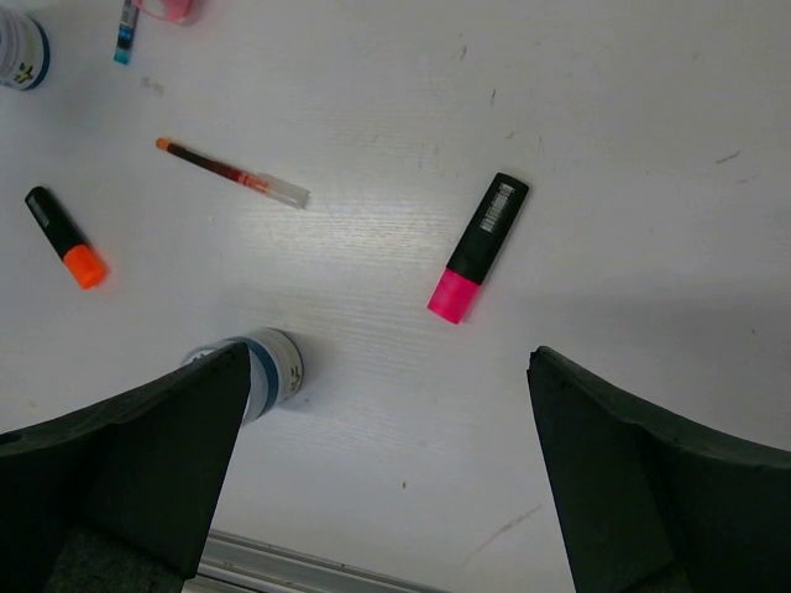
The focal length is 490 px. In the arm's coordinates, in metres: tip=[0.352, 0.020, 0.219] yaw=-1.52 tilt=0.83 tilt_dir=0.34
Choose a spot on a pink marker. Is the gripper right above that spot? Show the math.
Pink marker: at (482, 241)
Where the gripper would land: (484, 298)
Offset right in the picture: about 0.000 m
Offset up in the picture: about 0.039 m
Picture right, in the arm's axes = (cos(yaw), sin(yaw)) = (cos(-1.52), sin(-1.52)) = (0.051, -0.999)
Picture up, in the arm's axes = (-sin(yaw), cos(yaw)) = (0.999, 0.051)
Move = offset right * picture right + offset up * picture up = 0.000 * (0.051, -0.999) + 0.039 * (0.999, 0.051) = (0.039, 0.002) m
Goal = tip + move = (0.352, 0.020) + (0.039, 0.002) = (0.391, 0.022) m
Length of the move = sqrt(0.039^2 + 0.002^2) = 0.039 m
Lined up (within 0.02 m)? 0.039 >= 0.02, so no
